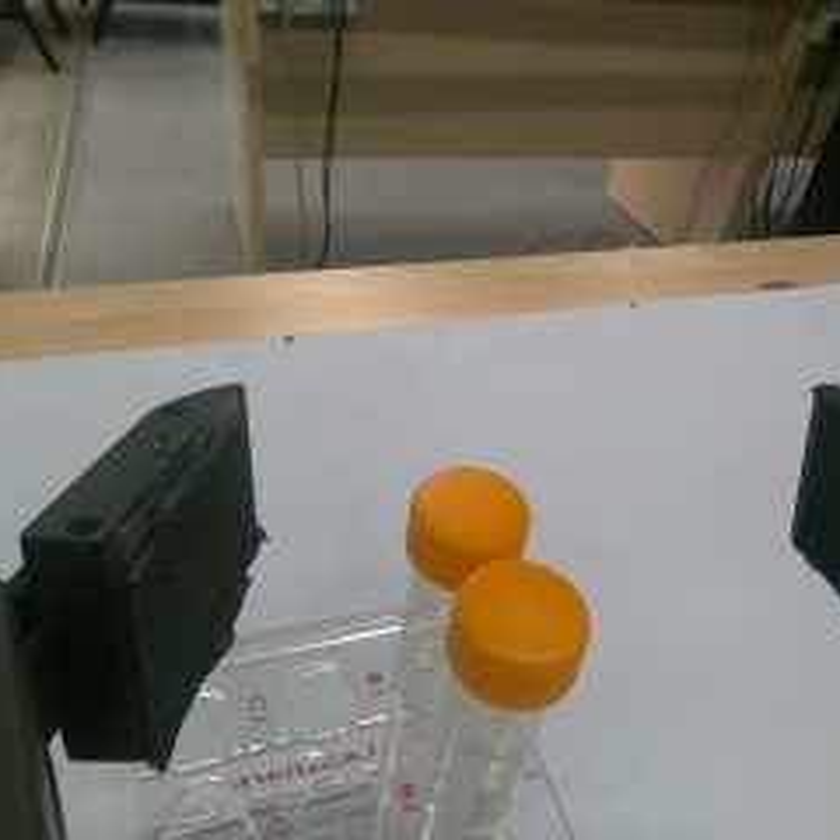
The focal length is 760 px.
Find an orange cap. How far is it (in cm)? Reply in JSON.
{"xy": [516, 638], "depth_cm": 10.9}
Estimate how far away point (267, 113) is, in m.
1.421
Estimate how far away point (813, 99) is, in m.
1.686
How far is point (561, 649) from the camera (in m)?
0.109
